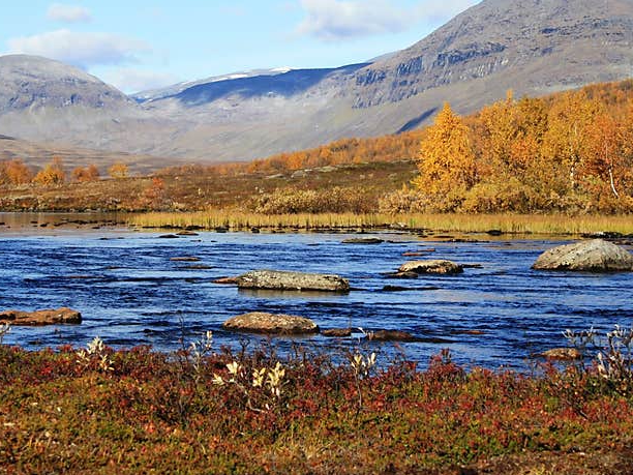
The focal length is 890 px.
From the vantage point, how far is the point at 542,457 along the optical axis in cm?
1162

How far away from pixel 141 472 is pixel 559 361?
11.7 m

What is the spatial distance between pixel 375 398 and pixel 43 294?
22.4 m

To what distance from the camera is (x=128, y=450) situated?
37.8 feet

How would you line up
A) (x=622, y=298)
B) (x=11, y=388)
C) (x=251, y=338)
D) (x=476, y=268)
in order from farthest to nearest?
(x=476, y=268), (x=622, y=298), (x=251, y=338), (x=11, y=388)

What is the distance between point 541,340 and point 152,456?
14245 mm

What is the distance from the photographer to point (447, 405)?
45.4ft

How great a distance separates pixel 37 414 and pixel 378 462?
16.5 feet

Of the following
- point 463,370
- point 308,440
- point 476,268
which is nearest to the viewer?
point 308,440

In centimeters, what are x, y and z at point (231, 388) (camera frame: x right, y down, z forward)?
(-134, 238, 1409)

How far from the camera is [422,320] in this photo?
26801 millimetres

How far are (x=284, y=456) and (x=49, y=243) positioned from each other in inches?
2155

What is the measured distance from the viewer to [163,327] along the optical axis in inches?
987

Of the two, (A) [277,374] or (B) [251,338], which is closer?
(A) [277,374]

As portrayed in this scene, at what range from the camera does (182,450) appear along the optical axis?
11.5m

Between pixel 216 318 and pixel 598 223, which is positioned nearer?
pixel 216 318

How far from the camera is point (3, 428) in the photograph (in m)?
12.0

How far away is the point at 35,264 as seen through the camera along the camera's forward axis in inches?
1836

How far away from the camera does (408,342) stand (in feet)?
75.0

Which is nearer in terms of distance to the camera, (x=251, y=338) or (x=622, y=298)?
(x=251, y=338)

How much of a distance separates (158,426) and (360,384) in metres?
3.84

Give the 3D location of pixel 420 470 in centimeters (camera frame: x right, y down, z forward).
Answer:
(128, 287, 1106)

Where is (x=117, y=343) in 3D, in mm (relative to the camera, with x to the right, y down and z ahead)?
(-5003, 2651, 22464)
